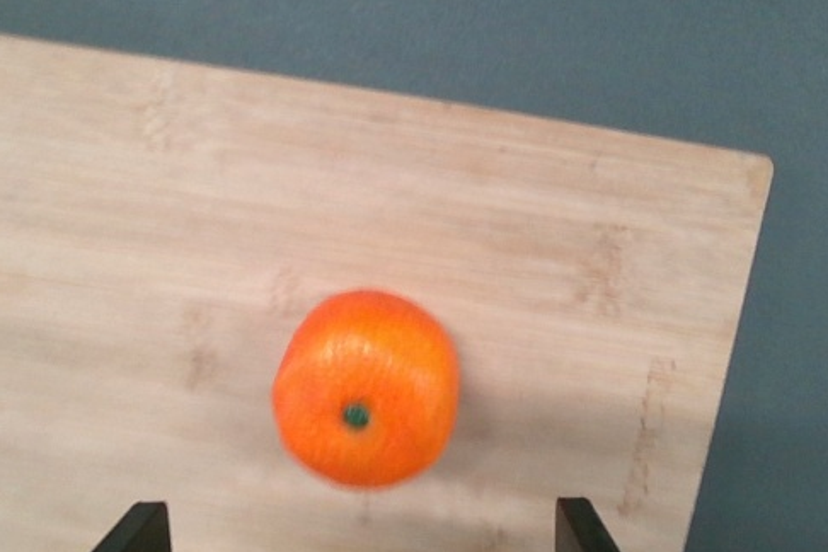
Would the orange located at (365,384) go between two walls 2.9cm apart?

no

Tell me which of the orange located at (365,384) and the wooden cutting board located at (142,218) is more distant from the lens.

the wooden cutting board

